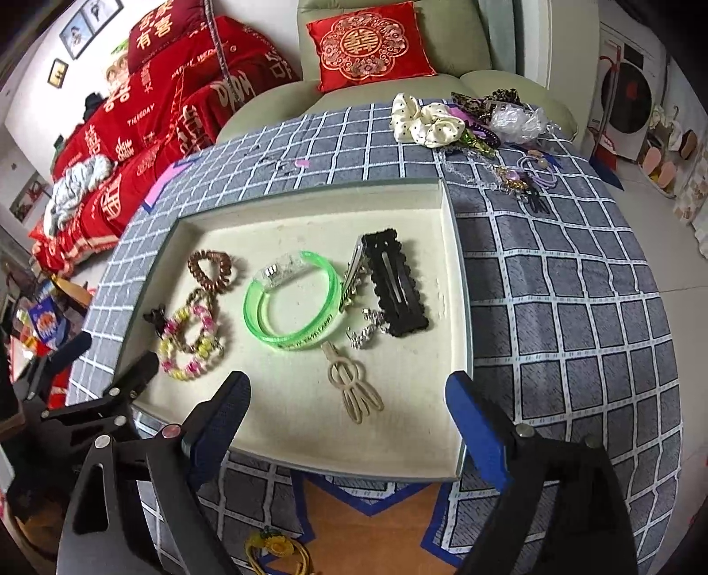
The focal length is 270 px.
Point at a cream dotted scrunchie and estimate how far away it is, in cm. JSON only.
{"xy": [427, 119], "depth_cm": 25.2}
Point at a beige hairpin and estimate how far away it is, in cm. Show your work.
Position in the image: (354, 389)
Endpoints: (335, 387), (365, 371)
Size in the image = √((365 - 335)² + (387 - 371)²) = 34 px
True size ≈ 2.2 cm
Depth = focal length · true size / size in the image = 270 · 2.2 / 34 = 17.5 cm
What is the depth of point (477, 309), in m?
0.174
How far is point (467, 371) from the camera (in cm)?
13.0
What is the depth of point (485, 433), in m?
0.070
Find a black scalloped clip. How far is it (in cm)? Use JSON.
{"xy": [396, 282], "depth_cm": 18.8}
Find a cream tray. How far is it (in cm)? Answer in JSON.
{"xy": [309, 446], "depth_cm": 15.6}
